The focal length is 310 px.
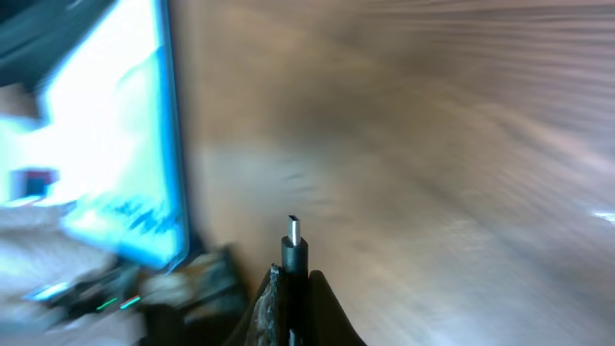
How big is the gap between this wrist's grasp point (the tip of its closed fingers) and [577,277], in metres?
0.182

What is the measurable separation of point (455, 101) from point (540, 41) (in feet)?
0.208

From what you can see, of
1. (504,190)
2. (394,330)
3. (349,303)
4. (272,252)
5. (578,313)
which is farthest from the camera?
(272,252)

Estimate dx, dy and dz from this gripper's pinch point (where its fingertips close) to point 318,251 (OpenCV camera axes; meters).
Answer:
(0.016, 0.058, 0.268)

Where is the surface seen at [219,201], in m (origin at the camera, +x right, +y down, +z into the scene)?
(-0.166, 0.058, 0.608)

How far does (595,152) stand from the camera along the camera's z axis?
17.9 cm

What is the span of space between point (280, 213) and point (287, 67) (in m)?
0.211

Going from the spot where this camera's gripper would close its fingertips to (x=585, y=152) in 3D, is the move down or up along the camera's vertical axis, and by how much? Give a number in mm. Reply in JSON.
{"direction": "up", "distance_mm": 46}

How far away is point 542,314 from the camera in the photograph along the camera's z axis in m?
0.191

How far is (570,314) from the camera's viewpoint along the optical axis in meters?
0.181

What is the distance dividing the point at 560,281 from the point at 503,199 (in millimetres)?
57

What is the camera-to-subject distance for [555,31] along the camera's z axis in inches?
7.81

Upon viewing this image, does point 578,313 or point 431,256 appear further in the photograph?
point 431,256

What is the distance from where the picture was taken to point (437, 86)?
262 mm

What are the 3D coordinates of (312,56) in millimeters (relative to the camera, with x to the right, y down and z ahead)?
(10, -150, 406)

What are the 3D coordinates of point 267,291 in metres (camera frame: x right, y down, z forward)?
(-0.009, 0.029, 0.076)

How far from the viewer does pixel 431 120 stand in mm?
263

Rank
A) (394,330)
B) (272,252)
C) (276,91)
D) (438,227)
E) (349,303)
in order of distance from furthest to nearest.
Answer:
(276,91) → (272,252) → (349,303) → (394,330) → (438,227)

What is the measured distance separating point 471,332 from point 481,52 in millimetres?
207

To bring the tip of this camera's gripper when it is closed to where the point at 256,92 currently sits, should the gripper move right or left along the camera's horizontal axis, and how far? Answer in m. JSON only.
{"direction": "left", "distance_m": 0.082}

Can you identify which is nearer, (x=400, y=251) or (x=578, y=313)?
(x=578, y=313)

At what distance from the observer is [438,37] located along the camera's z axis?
0.265 m

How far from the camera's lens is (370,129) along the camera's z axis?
317mm

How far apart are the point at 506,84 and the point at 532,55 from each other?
0.88 inches

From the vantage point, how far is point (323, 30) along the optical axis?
0.394 meters

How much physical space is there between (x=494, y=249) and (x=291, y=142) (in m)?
0.276

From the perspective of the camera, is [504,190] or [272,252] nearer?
[504,190]
